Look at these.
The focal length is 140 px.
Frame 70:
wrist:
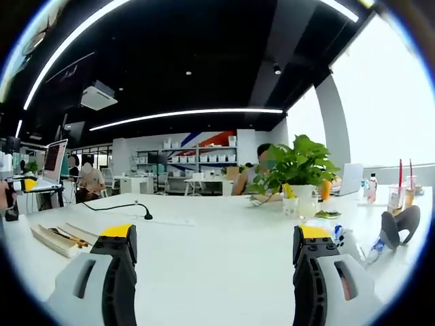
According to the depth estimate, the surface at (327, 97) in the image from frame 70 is 1817 millimeters from the camera.
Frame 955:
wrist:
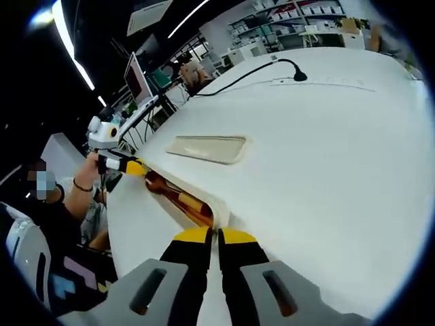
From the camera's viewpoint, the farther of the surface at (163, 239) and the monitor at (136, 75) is the monitor at (136, 75).
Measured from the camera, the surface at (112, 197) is 397 millimeters away.
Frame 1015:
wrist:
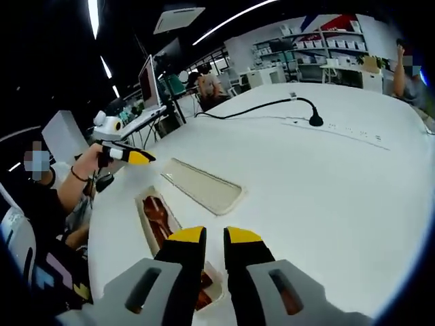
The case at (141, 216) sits 232 millimeters from the camera.
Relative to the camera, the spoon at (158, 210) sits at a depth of 209 millimeters.
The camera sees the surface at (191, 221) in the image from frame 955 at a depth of 175 millimeters.
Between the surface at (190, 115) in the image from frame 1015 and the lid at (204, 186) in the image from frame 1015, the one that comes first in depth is the lid at (204, 186) in the image from frame 1015.
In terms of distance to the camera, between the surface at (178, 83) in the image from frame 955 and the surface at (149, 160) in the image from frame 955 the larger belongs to the surface at (178, 83) in the image from frame 955.
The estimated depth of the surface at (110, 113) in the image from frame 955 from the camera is 2913 millimeters.
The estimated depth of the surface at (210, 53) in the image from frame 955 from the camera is 2664 millimeters.
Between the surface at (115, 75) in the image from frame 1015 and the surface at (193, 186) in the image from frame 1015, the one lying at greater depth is the surface at (115, 75) in the image from frame 1015.
